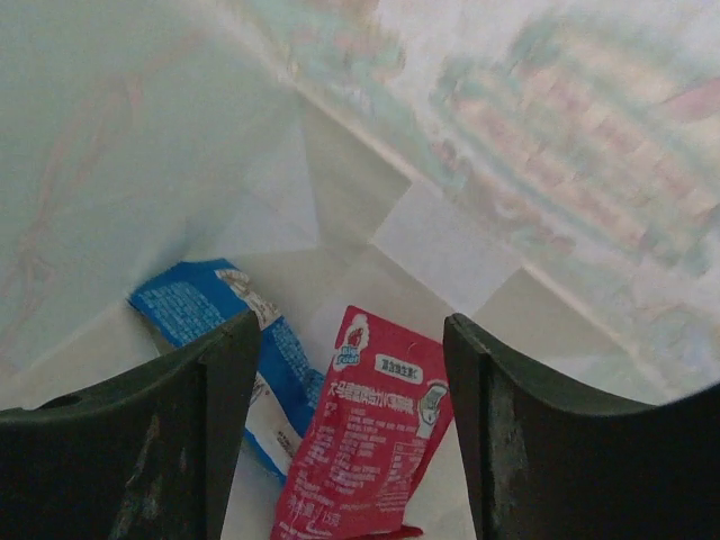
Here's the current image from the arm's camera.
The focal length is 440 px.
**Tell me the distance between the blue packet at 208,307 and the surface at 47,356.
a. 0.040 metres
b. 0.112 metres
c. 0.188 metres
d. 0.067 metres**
d

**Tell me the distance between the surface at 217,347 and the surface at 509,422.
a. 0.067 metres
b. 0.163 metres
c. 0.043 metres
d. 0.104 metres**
a

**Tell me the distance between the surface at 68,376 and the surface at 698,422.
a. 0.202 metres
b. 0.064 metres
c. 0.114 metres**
a

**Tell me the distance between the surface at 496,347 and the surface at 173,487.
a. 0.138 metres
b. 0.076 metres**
b

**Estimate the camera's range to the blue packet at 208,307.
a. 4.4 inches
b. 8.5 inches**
b

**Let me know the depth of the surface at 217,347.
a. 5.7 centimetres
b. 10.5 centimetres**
b

